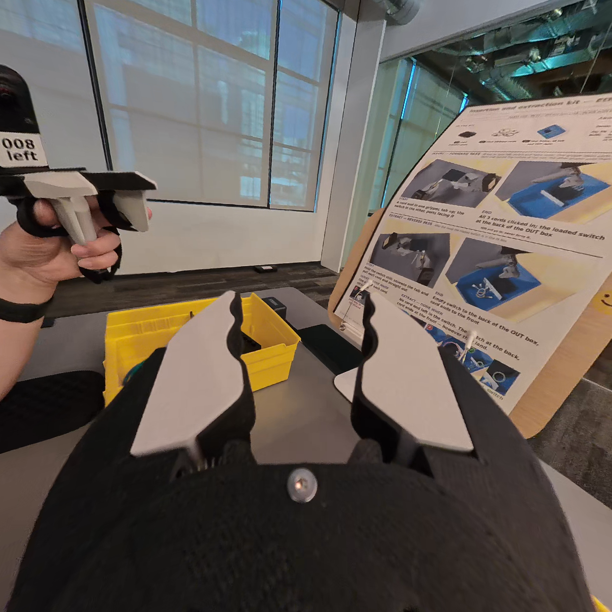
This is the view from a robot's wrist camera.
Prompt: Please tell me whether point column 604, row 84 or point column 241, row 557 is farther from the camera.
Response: point column 604, row 84

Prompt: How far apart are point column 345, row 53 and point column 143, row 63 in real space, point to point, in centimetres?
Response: 214 cm

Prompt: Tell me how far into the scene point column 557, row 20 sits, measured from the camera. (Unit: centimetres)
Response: 229 cm

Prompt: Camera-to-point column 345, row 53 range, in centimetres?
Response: 291 cm

